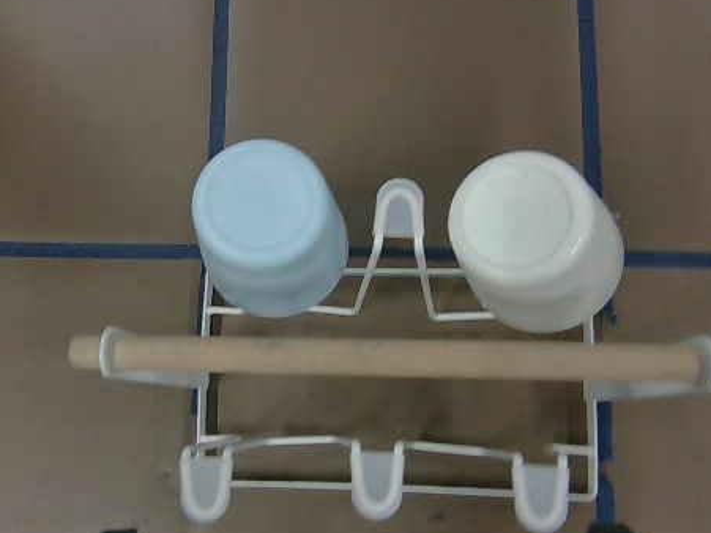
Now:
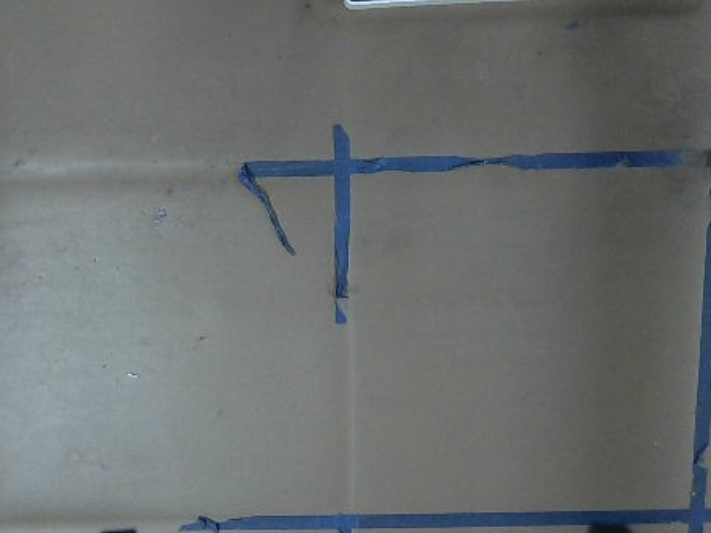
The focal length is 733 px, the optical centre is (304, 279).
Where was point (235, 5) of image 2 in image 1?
[98, 467]
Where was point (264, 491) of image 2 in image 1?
out of view
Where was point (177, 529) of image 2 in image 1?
out of view
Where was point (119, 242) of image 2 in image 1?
out of view
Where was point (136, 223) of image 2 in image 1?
out of view
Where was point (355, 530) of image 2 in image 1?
out of view
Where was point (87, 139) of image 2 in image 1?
out of view
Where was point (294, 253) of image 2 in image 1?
out of view
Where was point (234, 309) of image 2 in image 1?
out of view
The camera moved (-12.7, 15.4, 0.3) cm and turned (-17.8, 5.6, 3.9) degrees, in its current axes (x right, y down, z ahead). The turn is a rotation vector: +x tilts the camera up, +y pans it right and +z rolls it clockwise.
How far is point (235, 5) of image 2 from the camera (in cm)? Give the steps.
In image 1: (98, 467)
Lens distortion: small
Without the rotation = (98, 467) rotated by (17.8, -5.6, -3.9) degrees = (32, 253)
Shift in y = 253 - 5 = 248 px
Pixels from centre = 253 - 279 = -26 px
Depth = (focal length · move down - pixels from centre · move ahead) / shift = (733 · 15.4 - (-26) · 0.3) / 248 = (11288.2 - (-7.8)) / 248 = 11296 / 248 = 45.5 cm
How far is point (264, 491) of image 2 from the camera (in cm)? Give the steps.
In image 1: out of view, so can't triangulate
Depth by eye ≈ 50.2 cm
